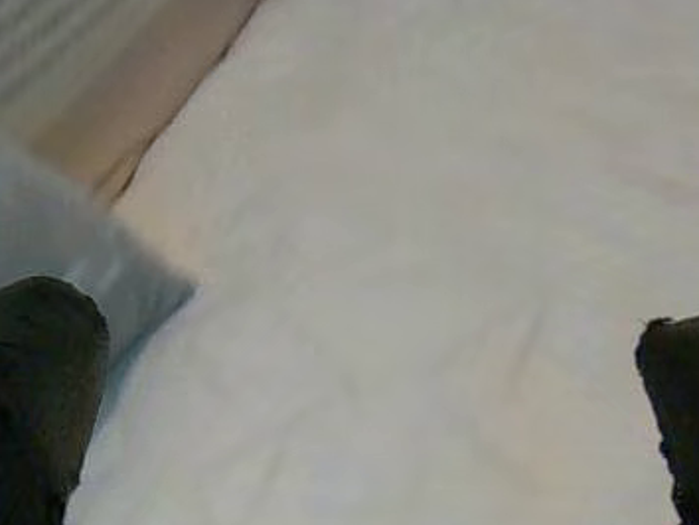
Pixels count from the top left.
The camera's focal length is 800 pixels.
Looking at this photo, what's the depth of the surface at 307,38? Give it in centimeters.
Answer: 87.0
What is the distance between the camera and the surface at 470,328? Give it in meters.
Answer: 0.432
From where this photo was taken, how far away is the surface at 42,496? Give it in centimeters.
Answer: 7.5
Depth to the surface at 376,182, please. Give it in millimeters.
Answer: 583
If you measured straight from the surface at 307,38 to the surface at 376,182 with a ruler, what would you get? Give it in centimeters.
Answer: 34.6
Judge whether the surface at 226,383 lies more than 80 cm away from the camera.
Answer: No
